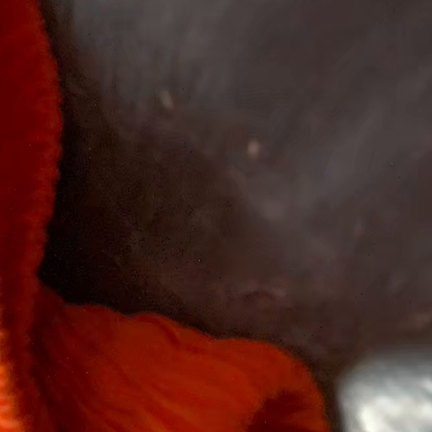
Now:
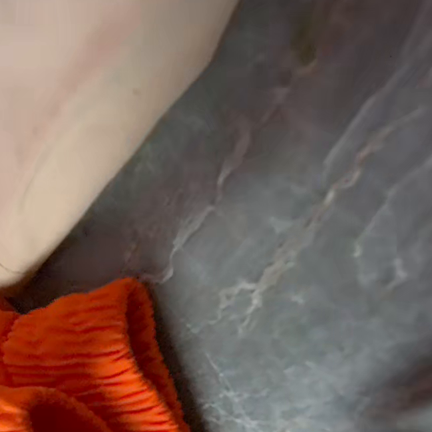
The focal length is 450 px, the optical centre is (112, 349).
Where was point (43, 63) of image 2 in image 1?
out of view
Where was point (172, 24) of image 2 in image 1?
out of view
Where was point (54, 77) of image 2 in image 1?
out of view
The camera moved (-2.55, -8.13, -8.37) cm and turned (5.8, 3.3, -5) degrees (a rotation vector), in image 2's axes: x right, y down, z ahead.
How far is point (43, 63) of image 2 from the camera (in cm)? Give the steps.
In image 1: out of view, so can't triangulate
Depth ≈ 10.6 cm
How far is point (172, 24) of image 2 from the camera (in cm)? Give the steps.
In image 1: out of view, so can't triangulate
Depth ≈ 8.4 cm
